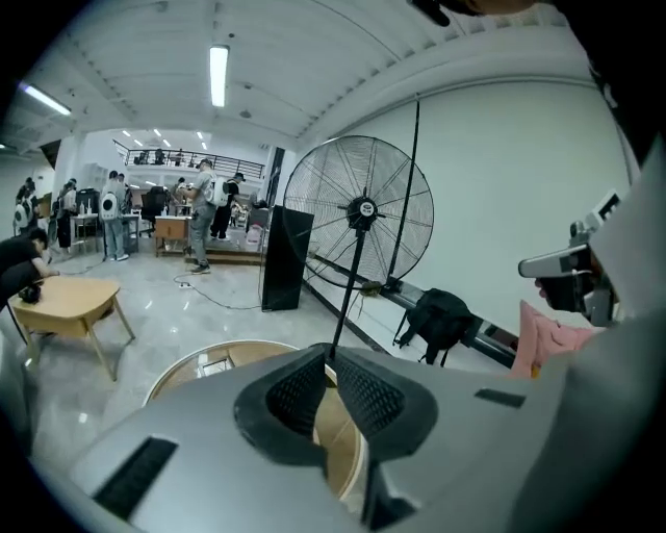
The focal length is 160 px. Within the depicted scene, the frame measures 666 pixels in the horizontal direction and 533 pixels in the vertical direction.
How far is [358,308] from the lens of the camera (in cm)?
152.4

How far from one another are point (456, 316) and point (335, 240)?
0.889 meters

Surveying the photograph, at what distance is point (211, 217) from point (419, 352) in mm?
3078

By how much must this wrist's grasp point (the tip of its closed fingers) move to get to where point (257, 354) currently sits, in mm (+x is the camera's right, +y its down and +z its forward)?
(-291, 273, 398)

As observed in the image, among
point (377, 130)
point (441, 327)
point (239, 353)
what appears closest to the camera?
point (239, 353)

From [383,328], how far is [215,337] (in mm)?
1405

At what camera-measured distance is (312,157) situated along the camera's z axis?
69.9cm

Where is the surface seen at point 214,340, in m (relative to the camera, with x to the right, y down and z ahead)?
(-0.940, 0.587, 1.003)

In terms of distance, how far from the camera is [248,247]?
3293mm

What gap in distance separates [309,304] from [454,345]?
1.622 metres

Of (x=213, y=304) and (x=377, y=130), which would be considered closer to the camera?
(x=213, y=304)

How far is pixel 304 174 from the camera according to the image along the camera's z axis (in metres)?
0.715

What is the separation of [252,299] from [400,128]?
8.751ft

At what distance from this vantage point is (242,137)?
107.26 inches

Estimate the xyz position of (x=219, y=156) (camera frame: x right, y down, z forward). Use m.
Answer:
(-3.415, -3.300, 3.484)

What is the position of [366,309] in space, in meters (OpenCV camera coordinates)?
(0.314, 0.404, 1.437)

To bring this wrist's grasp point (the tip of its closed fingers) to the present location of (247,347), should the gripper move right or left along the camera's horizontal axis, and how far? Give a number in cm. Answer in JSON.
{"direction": "left", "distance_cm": 34.1}

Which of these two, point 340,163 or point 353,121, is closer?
point 340,163

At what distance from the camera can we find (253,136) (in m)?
2.770

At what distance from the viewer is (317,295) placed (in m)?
2.212

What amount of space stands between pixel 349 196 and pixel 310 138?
3177 millimetres

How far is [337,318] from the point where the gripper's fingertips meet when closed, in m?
1.801

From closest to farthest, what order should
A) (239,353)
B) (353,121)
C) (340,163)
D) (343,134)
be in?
(239,353) < (340,163) < (353,121) < (343,134)

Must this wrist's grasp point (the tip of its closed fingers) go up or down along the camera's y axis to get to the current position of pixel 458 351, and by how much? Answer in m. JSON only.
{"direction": "down", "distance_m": 0.546}

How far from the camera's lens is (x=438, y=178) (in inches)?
42.85

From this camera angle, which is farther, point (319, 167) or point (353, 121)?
point (353, 121)

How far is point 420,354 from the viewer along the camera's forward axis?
963 mm
